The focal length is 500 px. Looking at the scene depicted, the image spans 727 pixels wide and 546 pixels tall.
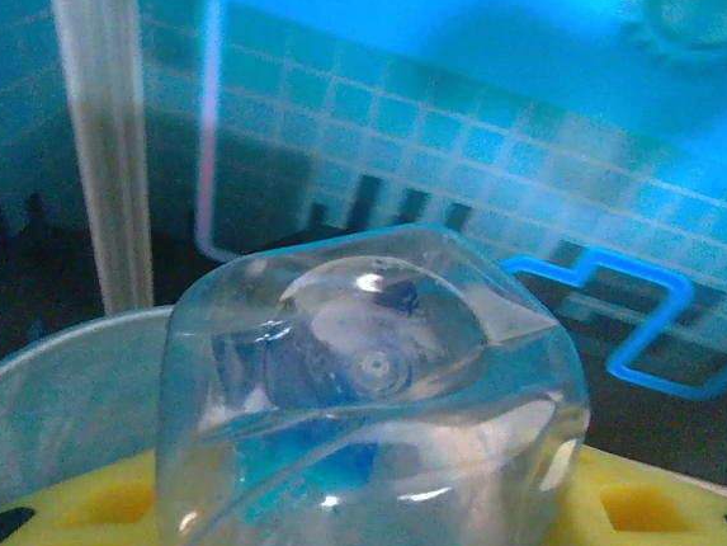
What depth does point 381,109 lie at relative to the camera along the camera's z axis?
1.307ft

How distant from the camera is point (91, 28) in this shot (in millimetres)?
360

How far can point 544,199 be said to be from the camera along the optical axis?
1.409ft

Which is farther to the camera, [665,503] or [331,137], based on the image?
[331,137]

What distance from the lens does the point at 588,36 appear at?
34.1 cm

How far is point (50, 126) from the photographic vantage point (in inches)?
14.64

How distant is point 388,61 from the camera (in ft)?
1.224

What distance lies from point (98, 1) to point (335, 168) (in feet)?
0.695

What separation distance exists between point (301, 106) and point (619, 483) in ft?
1.269

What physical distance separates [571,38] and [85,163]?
40.1 centimetres

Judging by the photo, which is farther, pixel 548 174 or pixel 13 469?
pixel 548 174

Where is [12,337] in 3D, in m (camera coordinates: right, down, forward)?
(-0.291, 0.053, 0.406)

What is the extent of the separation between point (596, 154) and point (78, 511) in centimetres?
41.9

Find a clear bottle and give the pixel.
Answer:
(367,408)

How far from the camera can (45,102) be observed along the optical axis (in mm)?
358

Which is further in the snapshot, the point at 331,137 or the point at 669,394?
the point at 669,394

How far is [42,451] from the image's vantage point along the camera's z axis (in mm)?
290

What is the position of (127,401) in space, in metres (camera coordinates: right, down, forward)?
(-0.154, 0.084, 0.321)
